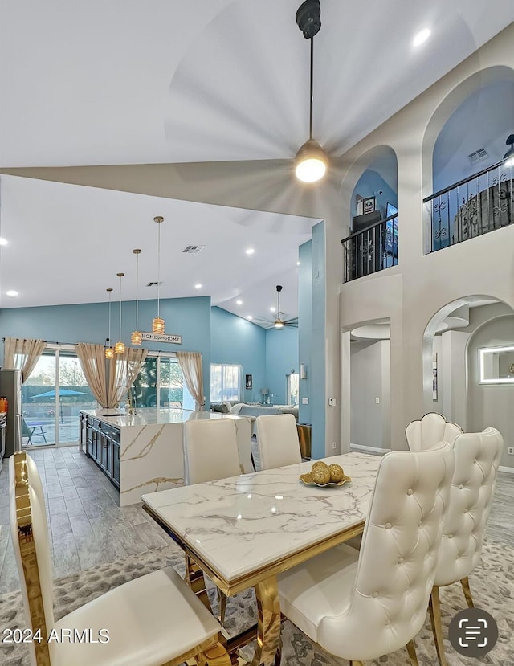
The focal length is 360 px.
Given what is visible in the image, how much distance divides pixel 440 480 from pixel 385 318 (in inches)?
140

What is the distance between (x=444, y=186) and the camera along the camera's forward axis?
20.2 ft

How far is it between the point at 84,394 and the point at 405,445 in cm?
687

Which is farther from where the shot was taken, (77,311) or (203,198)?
(77,311)

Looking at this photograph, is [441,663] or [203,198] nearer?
[441,663]

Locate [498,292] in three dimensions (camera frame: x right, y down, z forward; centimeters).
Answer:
(224, -37, 336)

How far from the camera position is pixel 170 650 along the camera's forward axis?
114 cm

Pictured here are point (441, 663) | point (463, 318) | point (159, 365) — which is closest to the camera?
point (441, 663)

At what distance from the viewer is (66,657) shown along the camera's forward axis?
42.8 inches

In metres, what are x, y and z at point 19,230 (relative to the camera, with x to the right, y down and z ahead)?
(-2.71, -1.17, 4.13)

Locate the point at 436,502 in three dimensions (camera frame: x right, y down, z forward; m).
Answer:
(0.60, 0.56, 1.20)

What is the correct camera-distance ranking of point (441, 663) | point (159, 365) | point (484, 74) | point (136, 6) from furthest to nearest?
point (159, 365)
point (484, 74)
point (136, 6)
point (441, 663)

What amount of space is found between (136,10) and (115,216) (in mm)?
2522

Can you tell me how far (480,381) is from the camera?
6117 mm

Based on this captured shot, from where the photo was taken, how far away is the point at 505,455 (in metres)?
5.59

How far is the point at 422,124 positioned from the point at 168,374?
25.2 feet

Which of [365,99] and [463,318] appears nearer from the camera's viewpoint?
[365,99]

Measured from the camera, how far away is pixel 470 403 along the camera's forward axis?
20.4 feet

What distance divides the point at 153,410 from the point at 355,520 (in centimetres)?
561

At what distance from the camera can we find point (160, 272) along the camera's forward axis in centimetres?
676

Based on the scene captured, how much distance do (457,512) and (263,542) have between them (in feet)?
3.00

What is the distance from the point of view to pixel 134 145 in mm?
3441

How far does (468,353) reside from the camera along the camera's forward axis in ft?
20.8
